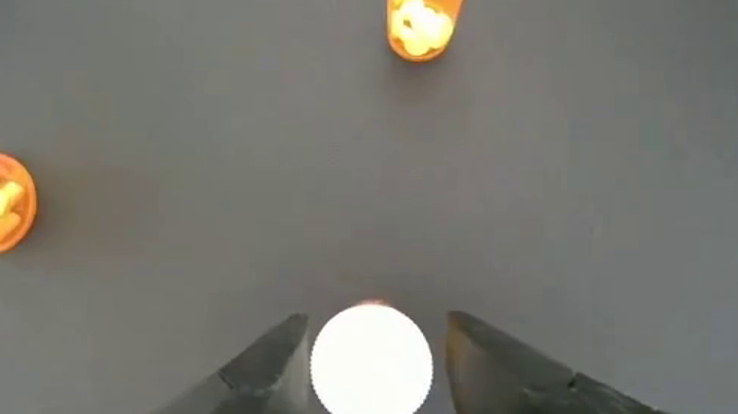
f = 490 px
Question: At what distance from the camera does the tiny translucent orange pill bottle appear?
Answer: 11.1 centimeters

Question: Looking at the tiny translucent orange pill bottle, how wide is it?
Answer: 2.9 centimeters

